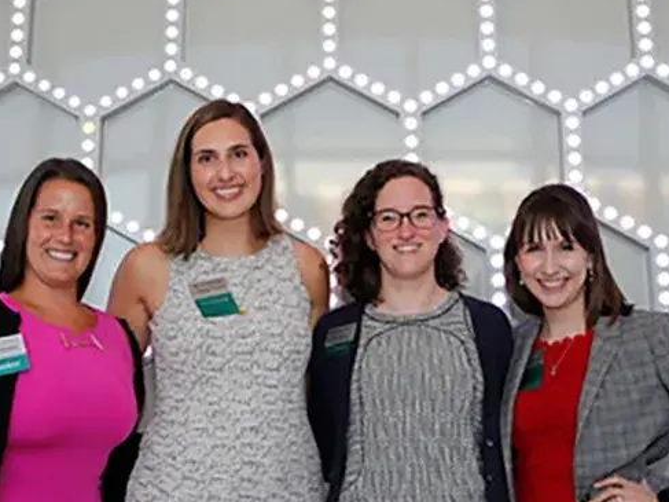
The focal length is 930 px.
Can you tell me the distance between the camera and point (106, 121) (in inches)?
64.7

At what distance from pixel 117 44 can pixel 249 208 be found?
0.51 meters

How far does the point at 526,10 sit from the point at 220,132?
0.66 metres

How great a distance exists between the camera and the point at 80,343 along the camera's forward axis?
1227 mm

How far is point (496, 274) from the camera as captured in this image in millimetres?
1578

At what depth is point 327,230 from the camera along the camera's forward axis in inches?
63.5

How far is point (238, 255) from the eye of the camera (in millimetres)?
1366

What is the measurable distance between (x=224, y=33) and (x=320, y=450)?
779 mm

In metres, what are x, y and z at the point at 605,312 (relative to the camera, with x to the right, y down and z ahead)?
(0.38, 0.09, 1.32)

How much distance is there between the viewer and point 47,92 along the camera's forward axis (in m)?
1.65

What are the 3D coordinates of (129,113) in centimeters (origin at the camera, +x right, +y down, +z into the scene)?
(-36, -24, 165)

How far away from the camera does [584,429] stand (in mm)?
1236

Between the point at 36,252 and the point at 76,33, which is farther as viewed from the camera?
the point at 76,33

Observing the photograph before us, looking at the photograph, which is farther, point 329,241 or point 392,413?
point 329,241

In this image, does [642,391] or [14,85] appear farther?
[14,85]

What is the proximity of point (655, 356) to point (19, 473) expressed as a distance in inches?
33.2

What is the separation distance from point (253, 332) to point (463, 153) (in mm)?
556

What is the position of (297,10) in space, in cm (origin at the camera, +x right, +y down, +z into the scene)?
(-7, -43, 168)

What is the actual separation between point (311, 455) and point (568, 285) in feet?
1.41

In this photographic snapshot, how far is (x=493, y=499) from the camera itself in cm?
120

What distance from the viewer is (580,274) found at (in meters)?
1.31
